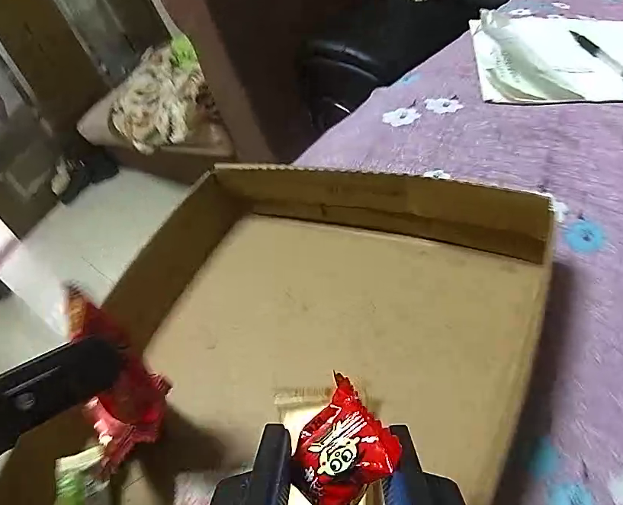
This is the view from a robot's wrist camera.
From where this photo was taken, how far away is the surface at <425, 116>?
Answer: About 32.4 centimeters
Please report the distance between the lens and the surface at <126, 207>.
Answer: About 223.6 centimeters
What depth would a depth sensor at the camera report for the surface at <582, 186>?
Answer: About 23.7 centimeters
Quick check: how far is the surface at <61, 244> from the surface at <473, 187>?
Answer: About 253.6 centimeters
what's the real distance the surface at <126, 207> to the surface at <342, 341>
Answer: About 224.7 centimeters
